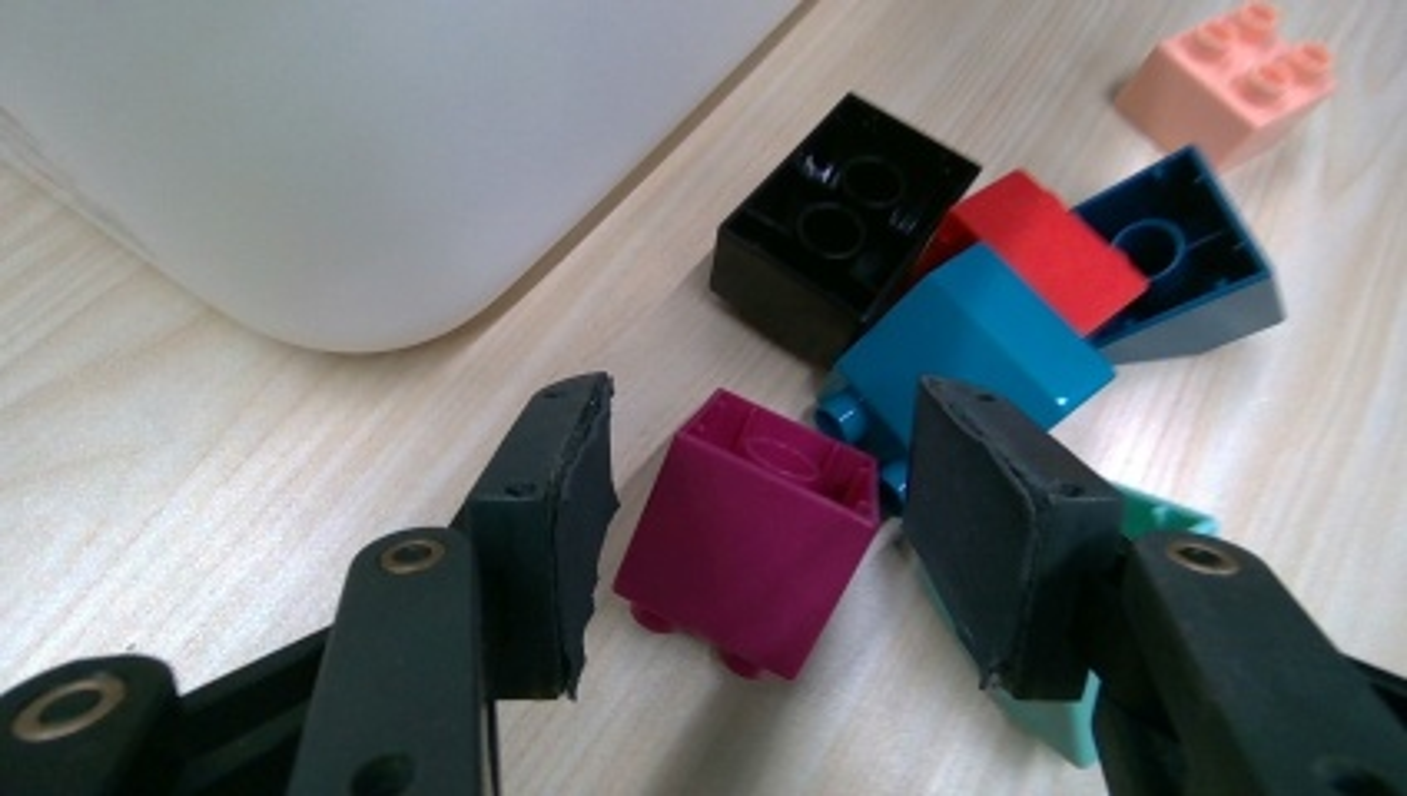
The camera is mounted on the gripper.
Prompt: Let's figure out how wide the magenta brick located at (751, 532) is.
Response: Around 3.0 centimeters, I'd say.

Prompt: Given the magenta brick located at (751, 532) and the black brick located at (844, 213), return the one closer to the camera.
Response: The magenta brick is nearer.

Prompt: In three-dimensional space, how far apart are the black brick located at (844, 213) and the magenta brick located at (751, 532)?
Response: Roughly 7.1 centimeters in a straight line.

